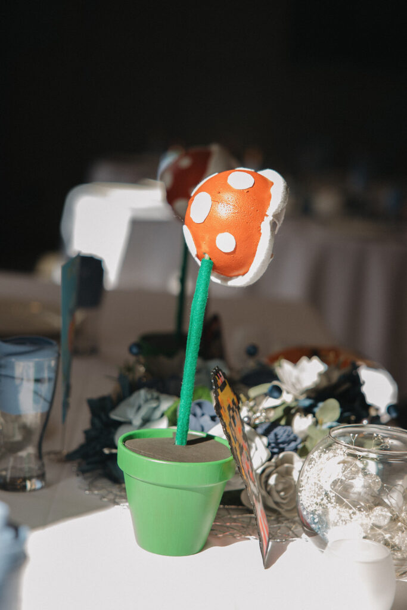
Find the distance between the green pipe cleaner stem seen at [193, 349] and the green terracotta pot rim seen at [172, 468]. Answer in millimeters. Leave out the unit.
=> 107
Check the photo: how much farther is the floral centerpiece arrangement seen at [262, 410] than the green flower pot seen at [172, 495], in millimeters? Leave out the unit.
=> 151
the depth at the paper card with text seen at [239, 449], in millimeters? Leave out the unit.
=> 870
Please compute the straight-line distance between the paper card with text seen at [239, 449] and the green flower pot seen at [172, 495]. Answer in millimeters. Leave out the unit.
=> 70
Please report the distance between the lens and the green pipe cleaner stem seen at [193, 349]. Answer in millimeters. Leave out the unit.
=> 890
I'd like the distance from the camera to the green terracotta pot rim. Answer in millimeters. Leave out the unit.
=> 850
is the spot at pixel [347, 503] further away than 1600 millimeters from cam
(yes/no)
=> No
